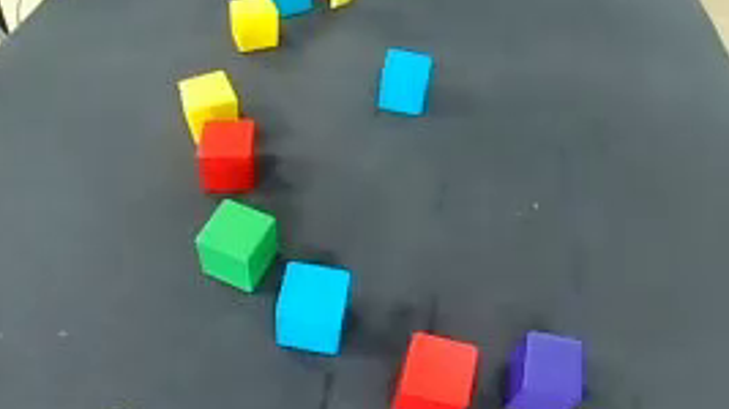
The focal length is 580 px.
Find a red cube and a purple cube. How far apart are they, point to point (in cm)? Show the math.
Red cube: at (435, 374), depth ≈ 23.9 cm
Purple cube: at (544, 369), depth ≈ 24.4 cm
Offset across the image ≈ 5.0 cm
Depth offset = 24.4 − 23.9 = 0.5 cm
Total distance = √(offset across the image² + depth offset²) = √(5.0² + 0.5²) = 5.0 cm
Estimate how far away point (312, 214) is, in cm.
32.4
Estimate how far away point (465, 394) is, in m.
0.23
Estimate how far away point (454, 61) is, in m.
0.42
